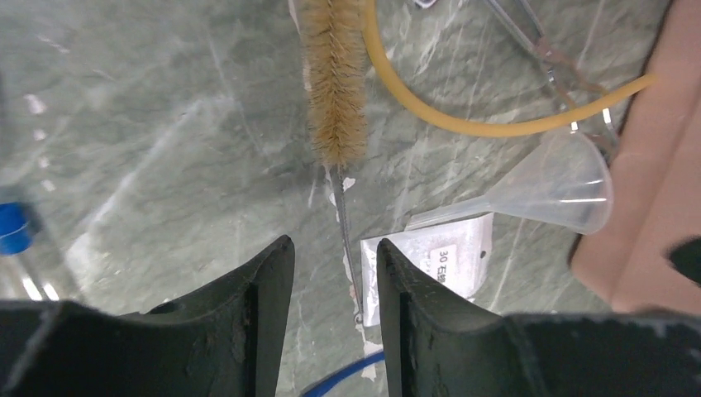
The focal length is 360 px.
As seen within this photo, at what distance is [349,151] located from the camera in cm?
17.7

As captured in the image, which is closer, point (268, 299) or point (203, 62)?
point (268, 299)

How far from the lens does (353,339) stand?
22.9 cm

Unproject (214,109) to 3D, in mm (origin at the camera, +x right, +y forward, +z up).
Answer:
(-57, 149, 38)

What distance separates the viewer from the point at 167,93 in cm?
14.1

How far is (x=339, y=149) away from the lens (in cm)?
17.3

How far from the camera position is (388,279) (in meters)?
0.100

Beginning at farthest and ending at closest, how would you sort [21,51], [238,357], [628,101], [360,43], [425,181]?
[628,101] > [425,181] > [360,43] > [21,51] > [238,357]

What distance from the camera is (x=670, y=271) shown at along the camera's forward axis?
0.743 ft

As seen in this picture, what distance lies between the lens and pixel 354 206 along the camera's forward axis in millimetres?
193

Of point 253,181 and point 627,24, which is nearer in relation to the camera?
point 253,181

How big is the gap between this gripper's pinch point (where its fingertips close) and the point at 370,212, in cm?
5.3

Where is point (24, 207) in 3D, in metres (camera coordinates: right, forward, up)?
(-0.125, 0.136, -0.002)

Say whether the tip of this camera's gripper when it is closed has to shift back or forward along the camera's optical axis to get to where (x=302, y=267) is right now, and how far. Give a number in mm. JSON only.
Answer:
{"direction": "forward", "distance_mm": 45}

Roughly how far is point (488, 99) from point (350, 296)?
0.457ft

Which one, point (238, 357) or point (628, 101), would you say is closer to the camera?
point (238, 357)

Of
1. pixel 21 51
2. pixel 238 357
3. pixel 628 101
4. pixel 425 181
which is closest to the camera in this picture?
pixel 238 357

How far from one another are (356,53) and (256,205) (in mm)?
85

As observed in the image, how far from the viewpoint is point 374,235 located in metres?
0.205

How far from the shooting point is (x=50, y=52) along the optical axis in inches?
4.83

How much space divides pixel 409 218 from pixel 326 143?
2.85 inches

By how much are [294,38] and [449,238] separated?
0.145 m

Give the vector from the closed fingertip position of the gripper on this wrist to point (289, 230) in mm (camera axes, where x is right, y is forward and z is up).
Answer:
(-25, 34, 2)

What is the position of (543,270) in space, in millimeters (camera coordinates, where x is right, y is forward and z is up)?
(154, 281, -56)

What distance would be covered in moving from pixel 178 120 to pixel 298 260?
3.54 inches

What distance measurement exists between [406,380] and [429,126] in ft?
0.488

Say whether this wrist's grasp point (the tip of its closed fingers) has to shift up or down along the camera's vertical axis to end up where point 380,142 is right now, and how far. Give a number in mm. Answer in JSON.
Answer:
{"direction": "up", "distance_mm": 47}
